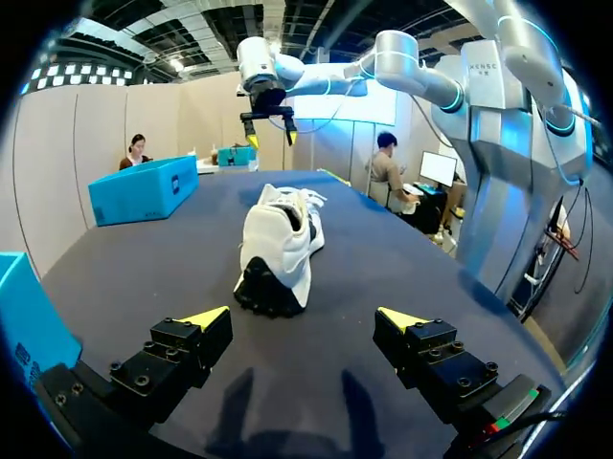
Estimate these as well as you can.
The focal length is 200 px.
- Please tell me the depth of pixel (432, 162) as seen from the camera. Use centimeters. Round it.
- ~217 centimeters
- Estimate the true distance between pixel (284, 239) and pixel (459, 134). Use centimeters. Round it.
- ~66 centimeters
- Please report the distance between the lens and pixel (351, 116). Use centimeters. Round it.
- ~171 centimeters
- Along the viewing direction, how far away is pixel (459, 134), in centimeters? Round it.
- ~45 centimeters
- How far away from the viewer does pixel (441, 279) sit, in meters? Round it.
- ~0.28 meters
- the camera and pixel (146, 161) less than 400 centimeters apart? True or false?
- true
